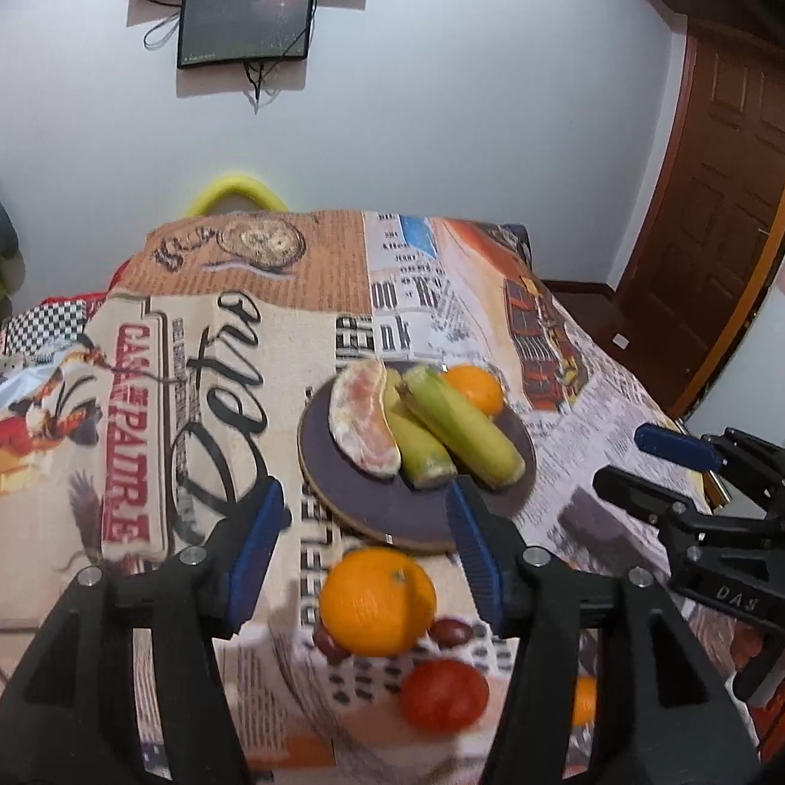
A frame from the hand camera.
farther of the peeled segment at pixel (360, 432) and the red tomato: the peeled segment
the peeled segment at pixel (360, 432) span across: 0.04 m
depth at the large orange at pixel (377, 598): 0.17 m
